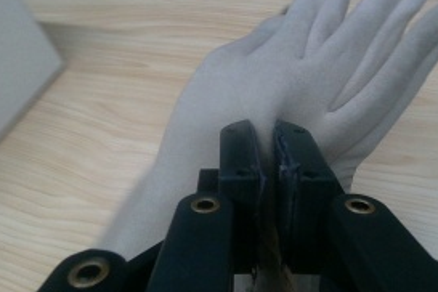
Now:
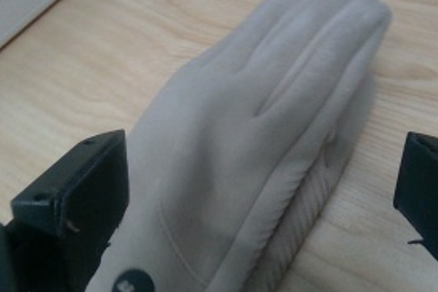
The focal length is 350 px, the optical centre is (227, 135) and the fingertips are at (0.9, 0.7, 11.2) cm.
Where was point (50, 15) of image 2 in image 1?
[12, 131]
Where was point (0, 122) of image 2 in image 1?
out of view
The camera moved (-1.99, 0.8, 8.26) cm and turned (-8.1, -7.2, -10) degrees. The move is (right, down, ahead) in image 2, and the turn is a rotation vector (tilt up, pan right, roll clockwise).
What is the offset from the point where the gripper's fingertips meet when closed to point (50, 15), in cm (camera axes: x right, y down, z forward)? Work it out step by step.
Match in image 1: (12, 131)
Lens distortion: small
Without the rotation = (12, 131) rotated by (8.1, 7.2, 10) degrees = (73, 51)
Parallax in y = 51 - 15 = 36 px
Pixels from centre = 51 - 135 = -84 px
Depth = (focal length * move down - pixels from centre * move ahead) / parallax = (350 * 0.8 - (-84) * 8.26) / 36 = (280 - (-693.84)) / 36 = 973.84 / 36 = 27.1 cm
Right of the camera = (x - centre x) * depth / focal length = (50 - 227) * 27.1 / 350 = -13.7 cm
Down from the camera = (y - centre y) * depth / focal length = (15 - 135) * 27.1 / 350 = -9.3 cm
Offset = (right, down, depth) - fingertips = (-13.7, -9.3, 27.1) - (0.9, 0.7, 11.2) = (-14.6, -10.0, 15.9) cm
Between the fingers? no
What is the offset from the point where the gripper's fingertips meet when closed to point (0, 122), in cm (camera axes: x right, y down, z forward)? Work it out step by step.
Match in image 1: out of view, so can't triangulate
Estimated depth ≈ 21.1 cm
Right of the camera = (x - centre x) * depth / focal length = (0 - 227) * 21.1 / 350 = -13.7 cm
Down from the camera = (y - centre y) * depth / focal length = (122 - 135) * 21.1 / 350 = -0.8 cm
Offset = (right, down, depth) - fingertips = (-13.7, -0.8, 21.1) - (0.9, 0.7, 11.2) = (-14.6, -1.5, 9.9) cm
Between the fingers? no
